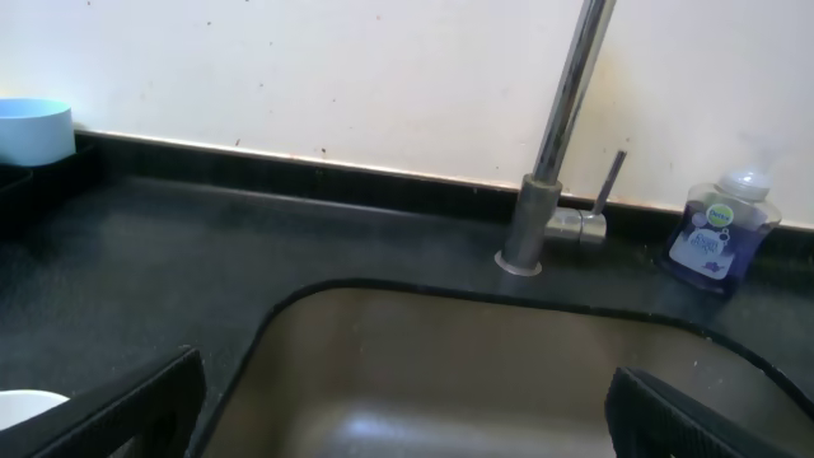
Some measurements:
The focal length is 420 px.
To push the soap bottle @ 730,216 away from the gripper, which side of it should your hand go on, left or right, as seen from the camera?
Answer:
left
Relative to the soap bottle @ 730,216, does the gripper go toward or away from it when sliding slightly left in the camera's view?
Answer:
away from
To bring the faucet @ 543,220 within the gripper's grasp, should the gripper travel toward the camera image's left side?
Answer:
no
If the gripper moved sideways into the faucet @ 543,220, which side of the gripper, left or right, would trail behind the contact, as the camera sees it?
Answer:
left
